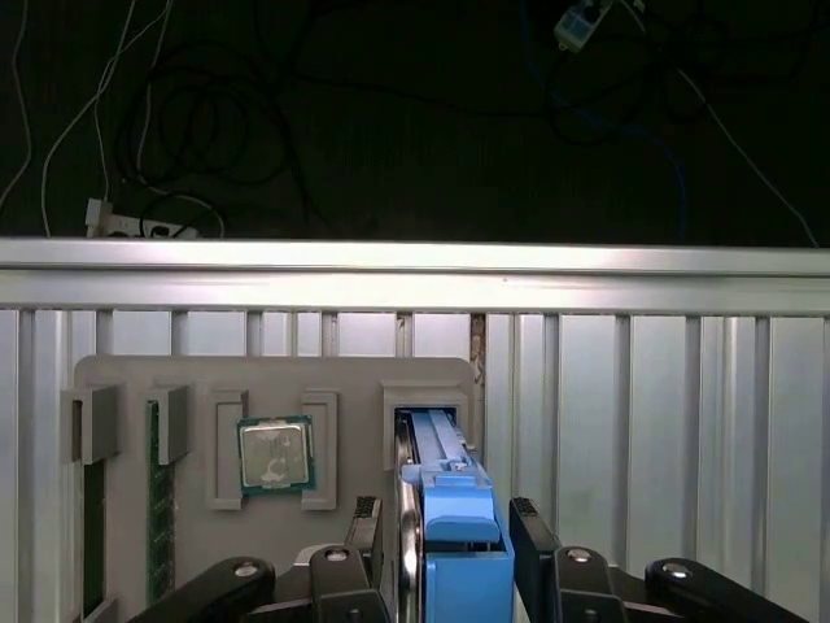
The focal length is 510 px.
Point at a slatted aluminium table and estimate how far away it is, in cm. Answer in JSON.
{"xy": [650, 428], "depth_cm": 28.2}
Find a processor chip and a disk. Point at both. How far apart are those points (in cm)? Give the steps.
Processor chip: pixel (275, 454), depth ≈ 25.4 cm
Disk: pixel (446, 513), depth ≈ 11.9 cm
Difference across the image ≈ 8.0 cm
Depth difference = 25.4 − 11.9 = 13.5 cm
Distance = √(difference across the image² + depth difference²) = √(8.0² + 13.5²) = 15.7 cm
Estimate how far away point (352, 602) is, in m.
0.09
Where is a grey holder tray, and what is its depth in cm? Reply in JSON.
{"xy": [352, 378], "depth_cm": 26.8}
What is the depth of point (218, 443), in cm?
25.7
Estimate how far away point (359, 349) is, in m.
0.28
